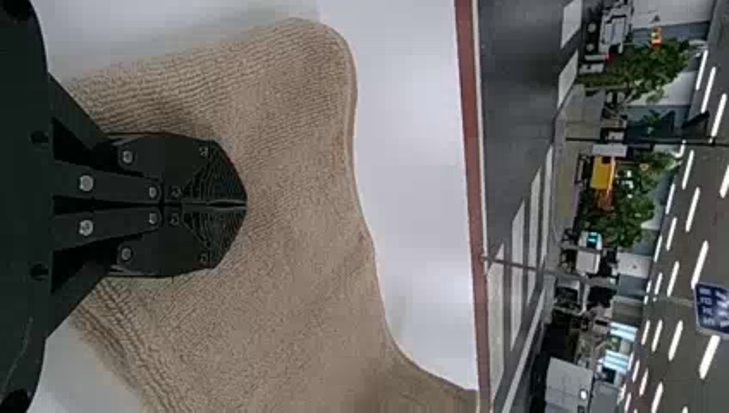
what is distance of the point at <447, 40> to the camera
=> 35.8 cm
